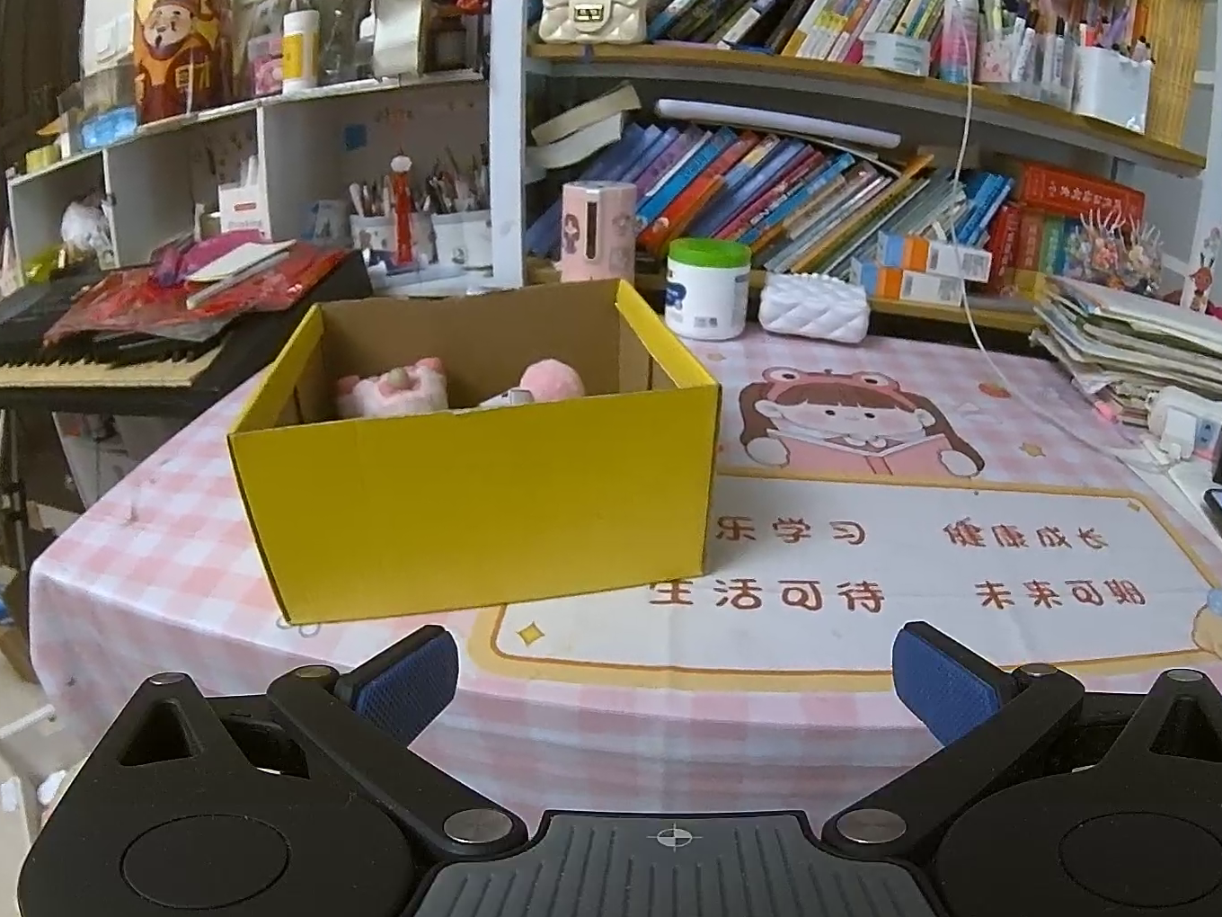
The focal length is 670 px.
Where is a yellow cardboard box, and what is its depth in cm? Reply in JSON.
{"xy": [487, 507], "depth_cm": 32.1}
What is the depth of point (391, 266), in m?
0.917
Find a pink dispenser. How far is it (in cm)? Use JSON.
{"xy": [595, 228], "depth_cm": 69.1}
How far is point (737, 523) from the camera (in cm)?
43.9
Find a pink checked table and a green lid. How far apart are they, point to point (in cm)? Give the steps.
Pink checked table: pixel (136, 557), depth ~ 34.7 cm
Green lid: pixel (708, 253), depth ~ 69.7 cm
Difference across the image ~ 49.9 cm
Depth difference = 69.7 - 34.7 = 35.0 cm
Straight-line distance = sqrt(difference across the image**2 + depth difference**2) = sqrt(49.9**2 + 35.0**2) = 61.0 cm
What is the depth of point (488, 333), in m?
0.490
